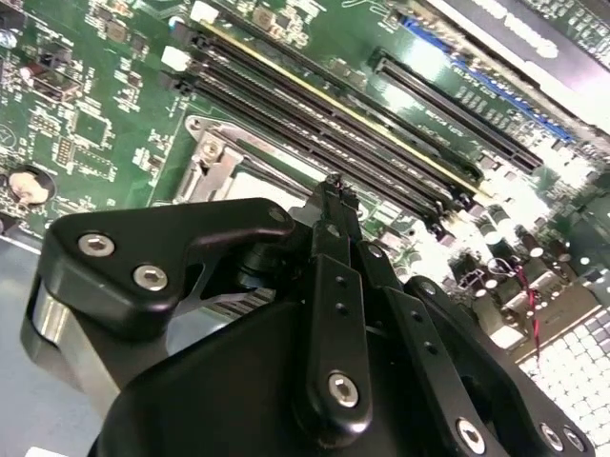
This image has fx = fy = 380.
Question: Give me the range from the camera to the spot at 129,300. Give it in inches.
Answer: Somewhere near 2.6 inches.

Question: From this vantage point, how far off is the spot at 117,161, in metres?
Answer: It's 0.196 metres away.

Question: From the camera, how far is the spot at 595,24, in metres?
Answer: Somewhere near 0.148 metres.

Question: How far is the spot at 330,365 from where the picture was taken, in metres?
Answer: About 0.067 metres.

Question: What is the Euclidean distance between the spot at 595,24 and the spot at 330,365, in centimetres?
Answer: approx 17.3 centimetres

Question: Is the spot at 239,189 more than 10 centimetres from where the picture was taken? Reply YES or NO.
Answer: YES

